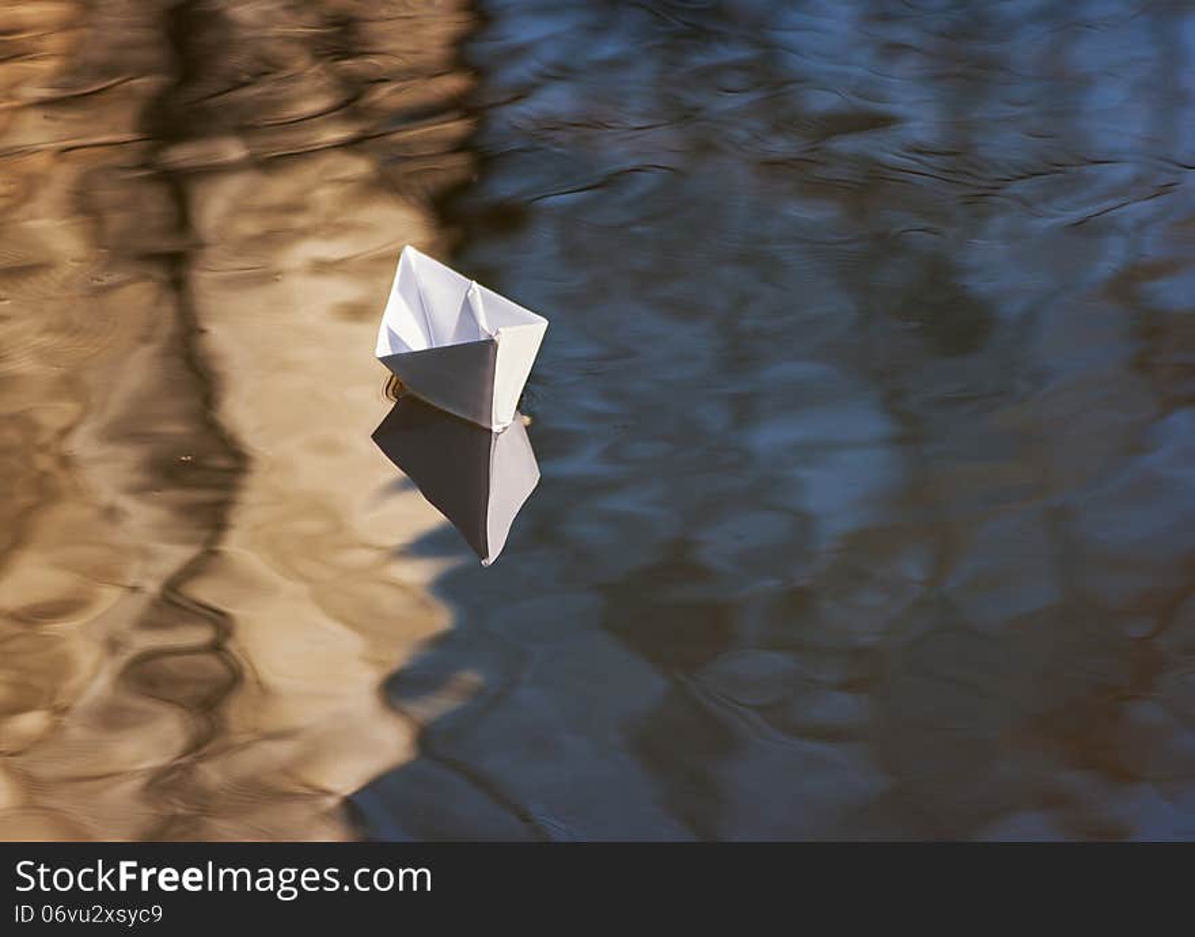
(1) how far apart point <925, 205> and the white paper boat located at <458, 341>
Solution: The actual distance between point <925, 205> and the white paper boat located at <458, 341> is close to 2.1 feet.
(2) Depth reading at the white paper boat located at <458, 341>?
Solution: From where the picture was taken, the white paper boat located at <458, 341> is about 6.3 feet away.
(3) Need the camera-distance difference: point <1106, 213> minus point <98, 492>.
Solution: The additional distance from the camera to point <1106, 213>, beyond point <98, 492>, is 1.7 feet.
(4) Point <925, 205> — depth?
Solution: Seen from the camera, point <925, 205> lies at a depth of 7.6 feet.
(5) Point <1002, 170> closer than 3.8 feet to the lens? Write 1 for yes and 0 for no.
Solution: 0
